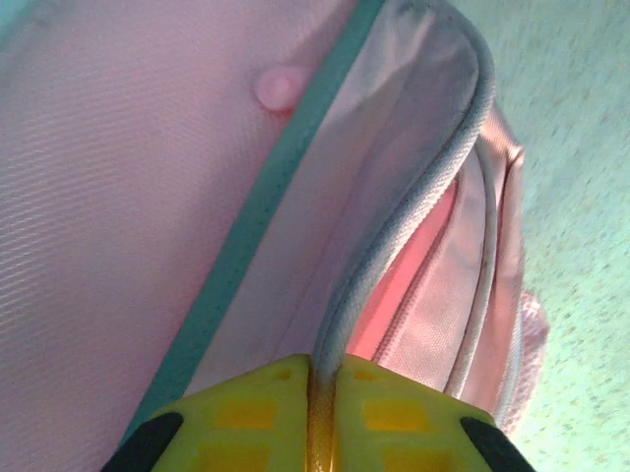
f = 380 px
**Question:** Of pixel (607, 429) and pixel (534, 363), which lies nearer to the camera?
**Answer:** That would be pixel (534, 363).

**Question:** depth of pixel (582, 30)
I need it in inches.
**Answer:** Estimated at 11 inches.

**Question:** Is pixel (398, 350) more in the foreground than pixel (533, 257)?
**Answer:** yes

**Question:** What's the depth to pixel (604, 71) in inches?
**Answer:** Roughly 12 inches.

